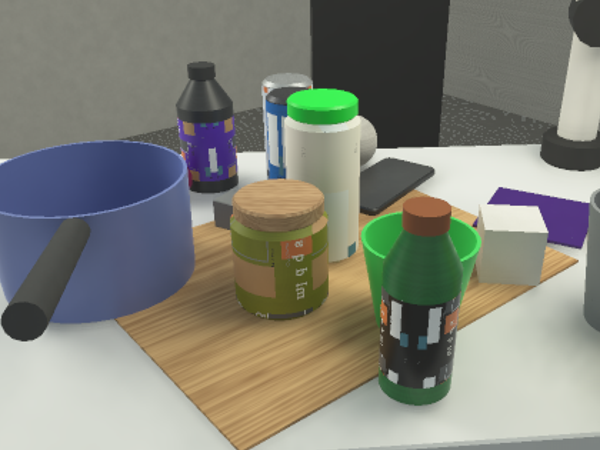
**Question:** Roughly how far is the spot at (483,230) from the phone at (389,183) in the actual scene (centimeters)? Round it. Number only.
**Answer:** 21

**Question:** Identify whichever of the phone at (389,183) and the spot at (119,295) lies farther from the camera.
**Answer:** phone at (389,183)

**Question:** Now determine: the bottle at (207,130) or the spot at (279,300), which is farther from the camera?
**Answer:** bottle at (207,130)

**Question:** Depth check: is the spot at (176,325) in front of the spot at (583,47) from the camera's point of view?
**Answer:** yep

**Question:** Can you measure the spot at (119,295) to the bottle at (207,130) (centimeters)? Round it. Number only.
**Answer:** 26

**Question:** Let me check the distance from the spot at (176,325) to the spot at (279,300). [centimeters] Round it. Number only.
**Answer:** 9

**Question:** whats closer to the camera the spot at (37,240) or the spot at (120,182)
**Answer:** spot at (37,240)

